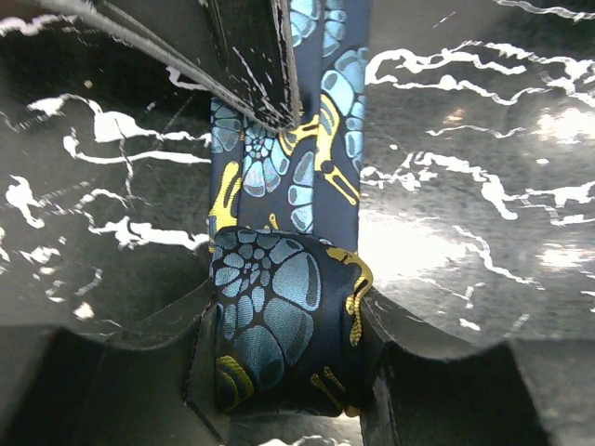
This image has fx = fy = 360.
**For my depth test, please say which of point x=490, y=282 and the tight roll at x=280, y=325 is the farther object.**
point x=490, y=282

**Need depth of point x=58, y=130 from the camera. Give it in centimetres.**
15.6

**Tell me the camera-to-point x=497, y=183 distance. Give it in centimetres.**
17.0

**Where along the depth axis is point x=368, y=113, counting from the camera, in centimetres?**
16.9

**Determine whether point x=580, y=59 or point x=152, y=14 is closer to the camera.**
point x=152, y=14

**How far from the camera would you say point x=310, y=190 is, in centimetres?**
15.6

